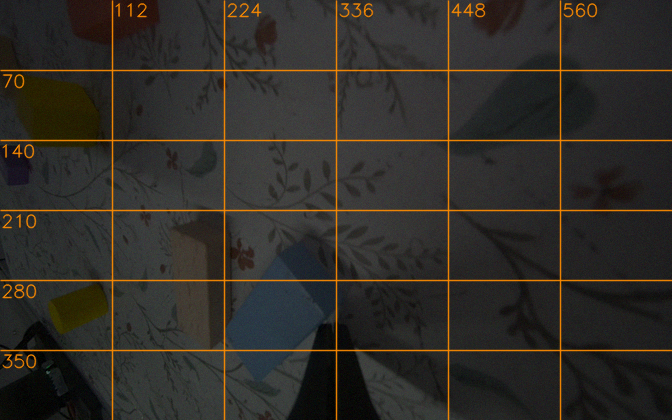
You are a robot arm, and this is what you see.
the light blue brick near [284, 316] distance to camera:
93 mm
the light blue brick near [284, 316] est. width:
28 mm
